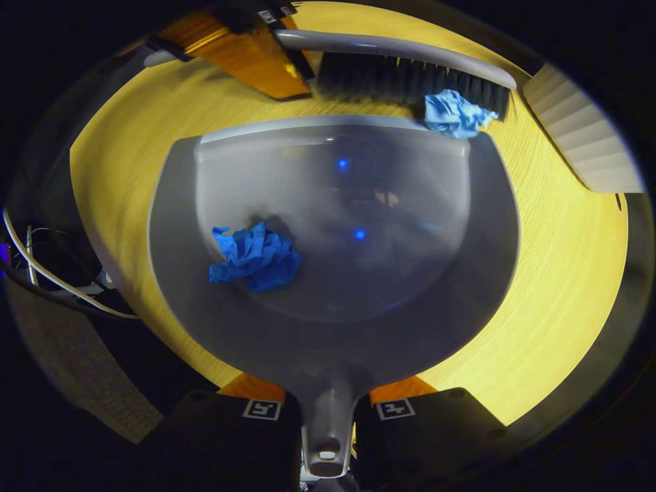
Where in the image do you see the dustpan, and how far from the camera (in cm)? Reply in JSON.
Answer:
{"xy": [328, 273], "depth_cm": 14.2}

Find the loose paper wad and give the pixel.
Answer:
(451,113)

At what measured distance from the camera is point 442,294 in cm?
12.9

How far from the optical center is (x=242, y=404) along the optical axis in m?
0.057

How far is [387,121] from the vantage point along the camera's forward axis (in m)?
0.134

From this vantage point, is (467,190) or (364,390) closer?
(364,390)

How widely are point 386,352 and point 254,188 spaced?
0.478 feet

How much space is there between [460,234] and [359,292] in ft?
0.284

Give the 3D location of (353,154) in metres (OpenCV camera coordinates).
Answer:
(0.018, -0.072, 0.137)

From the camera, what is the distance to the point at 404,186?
0.452ft

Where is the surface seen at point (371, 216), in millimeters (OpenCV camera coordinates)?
(28, -22, 140)

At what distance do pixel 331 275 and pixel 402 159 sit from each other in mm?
103

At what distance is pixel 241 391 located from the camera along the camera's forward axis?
71 millimetres

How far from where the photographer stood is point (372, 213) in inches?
5.50

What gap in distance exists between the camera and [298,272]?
14.5 cm

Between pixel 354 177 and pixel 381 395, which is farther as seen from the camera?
pixel 354 177

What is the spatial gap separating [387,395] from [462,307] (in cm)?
7.6

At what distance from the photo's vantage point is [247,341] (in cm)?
11.1
